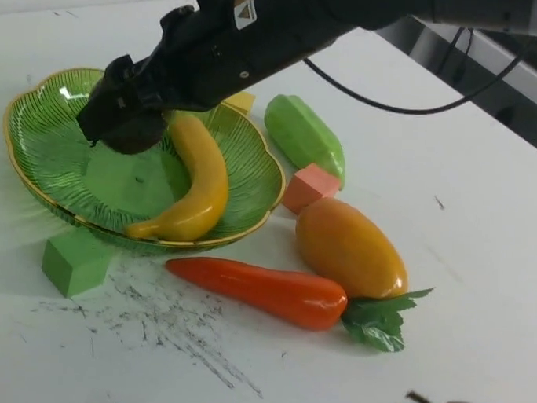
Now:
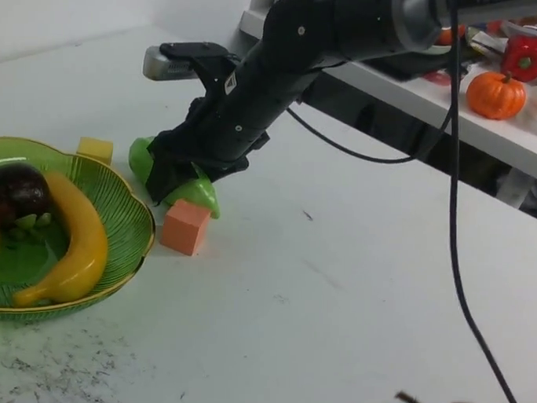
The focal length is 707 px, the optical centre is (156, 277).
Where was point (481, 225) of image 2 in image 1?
out of view
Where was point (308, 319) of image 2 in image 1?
[422, 307]
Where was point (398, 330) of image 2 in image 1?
[515, 337]
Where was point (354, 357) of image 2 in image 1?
[464, 354]
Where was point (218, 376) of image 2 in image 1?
[322, 344]
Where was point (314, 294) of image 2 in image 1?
[433, 284]
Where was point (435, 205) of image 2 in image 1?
out of view
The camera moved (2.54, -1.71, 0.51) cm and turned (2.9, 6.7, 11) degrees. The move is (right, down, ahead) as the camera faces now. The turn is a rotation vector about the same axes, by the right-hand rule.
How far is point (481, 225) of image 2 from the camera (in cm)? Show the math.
In image 1: out of view, so can't triangulate
Depth ~ 79.1 cm
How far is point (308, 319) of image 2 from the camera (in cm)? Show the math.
In image 1: (422, 307)
Lens distortion: small
Without the rotation = (422, 307) rotated by (-2.9, -6.7, -11) degrees = (336, 299)
Disparity in x = 336 - 308 = 28 px
Pixels from centre = 336 - 156 = 180 px
Depth = (focal length * move right - pixels from centre * move ahead) / disparity = (707 * 2.54 - 180 * 0.51) / 28 = (1795.78 - 91.8) / 28 = 1703.98 / 28 = 60.9 cm
